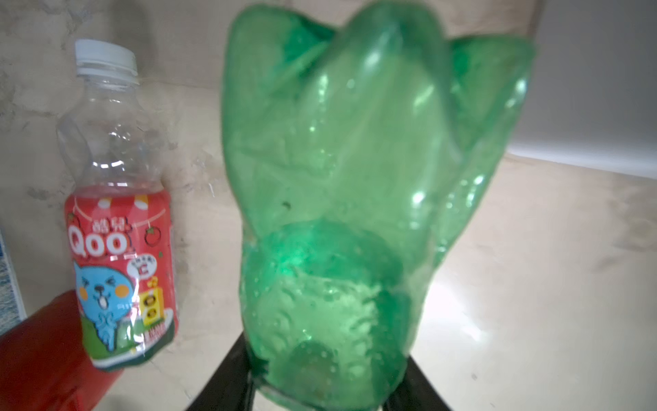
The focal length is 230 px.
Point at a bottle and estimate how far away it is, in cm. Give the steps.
Location: (117, 213)
Edges: (102, 42), (132, 364)
Apparent span = √((132 - 102)² + (364 - 42)²) = 323 px
Actual span ≈ 20.1 cm
Distance = focal length · actual span / apparent span = 230 · 20.1 / 323 = 14.3 cm
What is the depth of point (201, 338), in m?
0.23
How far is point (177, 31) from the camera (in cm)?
17.3
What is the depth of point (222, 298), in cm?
22.2
